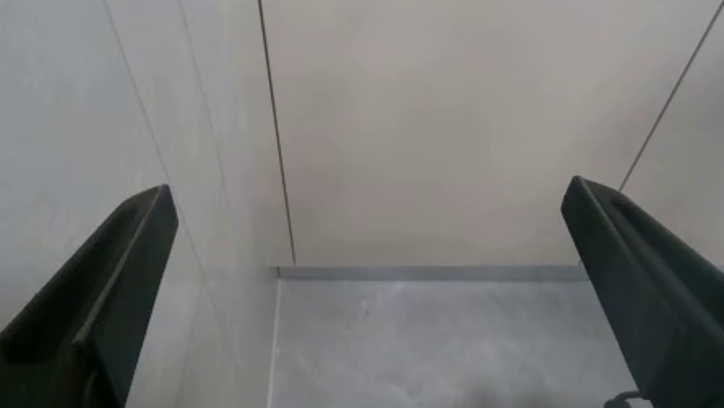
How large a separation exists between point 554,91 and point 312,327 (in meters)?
0.453

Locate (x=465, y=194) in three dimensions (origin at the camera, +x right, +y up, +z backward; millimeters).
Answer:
(117, 11, -615)

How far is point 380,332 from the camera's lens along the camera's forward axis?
762 mm

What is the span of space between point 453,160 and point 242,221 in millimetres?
231

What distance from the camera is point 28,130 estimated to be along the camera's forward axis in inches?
6.15

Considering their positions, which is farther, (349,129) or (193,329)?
(349,129)

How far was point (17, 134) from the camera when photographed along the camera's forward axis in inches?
5.96

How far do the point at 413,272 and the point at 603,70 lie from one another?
0.410 meters

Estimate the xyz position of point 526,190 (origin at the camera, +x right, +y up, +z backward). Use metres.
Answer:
(0.187, 0.014, -0.618)

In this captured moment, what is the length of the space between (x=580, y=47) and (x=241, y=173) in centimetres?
31.8

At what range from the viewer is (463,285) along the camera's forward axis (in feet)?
2.695

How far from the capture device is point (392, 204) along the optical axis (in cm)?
62.0

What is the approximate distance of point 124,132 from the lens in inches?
8.79

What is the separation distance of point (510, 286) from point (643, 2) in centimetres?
47.7

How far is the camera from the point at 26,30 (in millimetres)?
154

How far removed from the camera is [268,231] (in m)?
0.634

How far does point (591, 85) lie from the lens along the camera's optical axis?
50.8cm

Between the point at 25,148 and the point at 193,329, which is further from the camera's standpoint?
the point at 193,329

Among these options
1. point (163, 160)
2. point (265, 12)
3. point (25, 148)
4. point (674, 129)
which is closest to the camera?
point (25, 148)

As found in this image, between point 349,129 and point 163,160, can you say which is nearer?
point 163,160

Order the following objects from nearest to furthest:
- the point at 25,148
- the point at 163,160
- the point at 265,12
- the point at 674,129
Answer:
the point at 25,148 → the point at 163,160 → the point at 265,12 → the point at 674,129

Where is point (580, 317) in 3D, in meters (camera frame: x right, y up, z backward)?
(0.320, -0.168, -0.791)

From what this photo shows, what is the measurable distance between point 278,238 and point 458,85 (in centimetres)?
28.7
